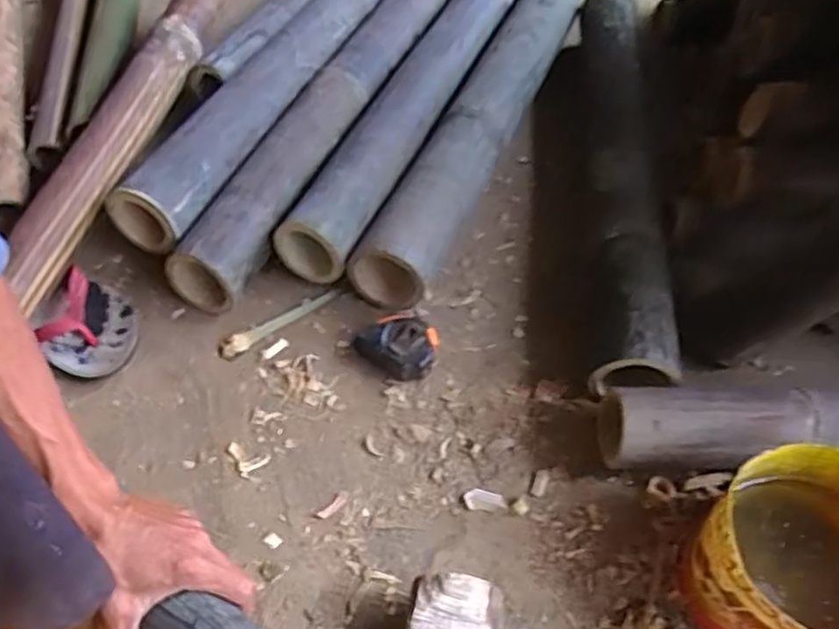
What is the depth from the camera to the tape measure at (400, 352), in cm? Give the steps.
Edges: (351, 345), (439, 345)
True span parallel to the image plane ≈ 8.7 cm
Span in the image = 439 − 351 = 88 px
Focal length ≈ 700 px
Depth = focal length × true span / span in the image = 700 × 8.7 / 88 = 69.2 cm
